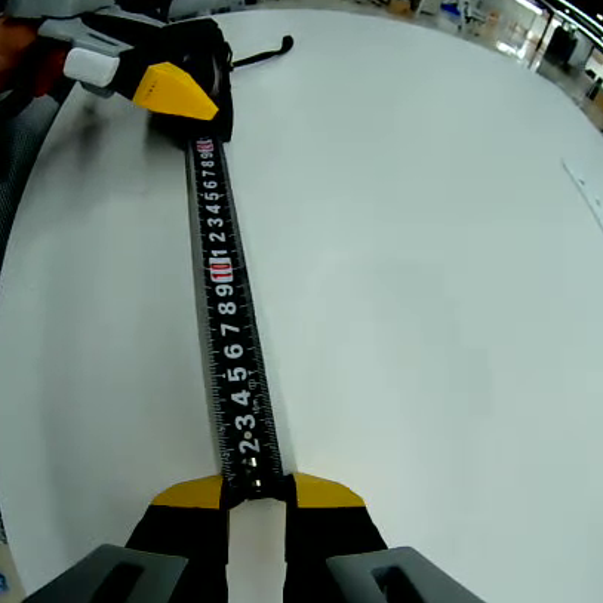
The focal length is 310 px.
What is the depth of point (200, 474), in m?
0.129
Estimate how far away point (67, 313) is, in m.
0.161
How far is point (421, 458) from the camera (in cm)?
12.6
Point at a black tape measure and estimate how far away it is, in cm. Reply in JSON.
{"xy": [236, 380], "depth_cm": 12.1}
